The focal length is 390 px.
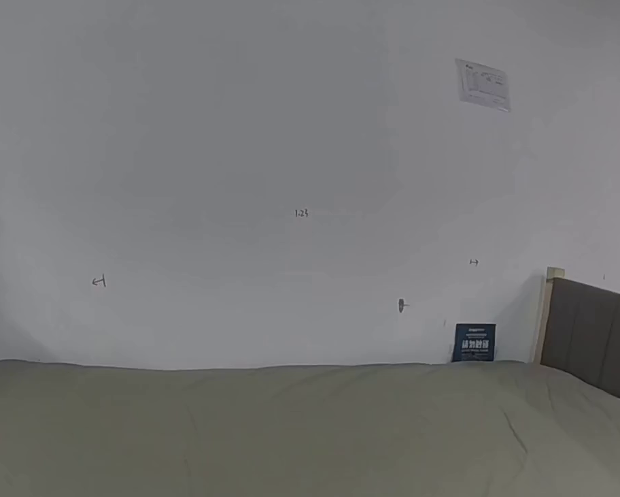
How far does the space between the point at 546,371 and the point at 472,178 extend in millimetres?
684

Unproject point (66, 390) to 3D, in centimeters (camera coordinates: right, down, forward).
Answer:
(-63.9, 35.3, 82.0)

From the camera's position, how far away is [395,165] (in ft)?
4.061

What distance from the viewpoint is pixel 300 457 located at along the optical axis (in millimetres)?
626

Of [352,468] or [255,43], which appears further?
[255,43]

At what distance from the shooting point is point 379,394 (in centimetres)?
93.8

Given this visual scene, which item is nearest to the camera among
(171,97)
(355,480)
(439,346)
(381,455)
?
(355,480)

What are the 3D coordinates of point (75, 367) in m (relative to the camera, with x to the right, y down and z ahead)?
(-0.717, 0.344, 0.987)

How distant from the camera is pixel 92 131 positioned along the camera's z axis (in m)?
1.070

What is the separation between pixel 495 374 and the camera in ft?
3.664

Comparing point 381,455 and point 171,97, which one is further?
point 171,97

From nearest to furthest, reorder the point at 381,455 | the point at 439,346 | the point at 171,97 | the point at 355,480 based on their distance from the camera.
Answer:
the point at 355,480, the point at 381,455, the point at 171,97, the point at 439,346

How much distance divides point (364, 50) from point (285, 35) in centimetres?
25.4

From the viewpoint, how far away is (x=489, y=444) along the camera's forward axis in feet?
2.266

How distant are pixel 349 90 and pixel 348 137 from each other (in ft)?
0.530

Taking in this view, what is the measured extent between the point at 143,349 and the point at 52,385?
33.0 cm

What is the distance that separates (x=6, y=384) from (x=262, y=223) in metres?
0.907

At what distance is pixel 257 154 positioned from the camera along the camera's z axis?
45.76 inches

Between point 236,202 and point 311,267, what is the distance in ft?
0.990

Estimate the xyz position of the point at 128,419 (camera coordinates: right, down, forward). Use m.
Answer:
(-0.390, 0.363, 0.706)

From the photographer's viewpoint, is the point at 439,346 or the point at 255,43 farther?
the point at 439,346

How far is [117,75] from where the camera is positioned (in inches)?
42.27

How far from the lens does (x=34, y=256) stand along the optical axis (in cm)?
104.9
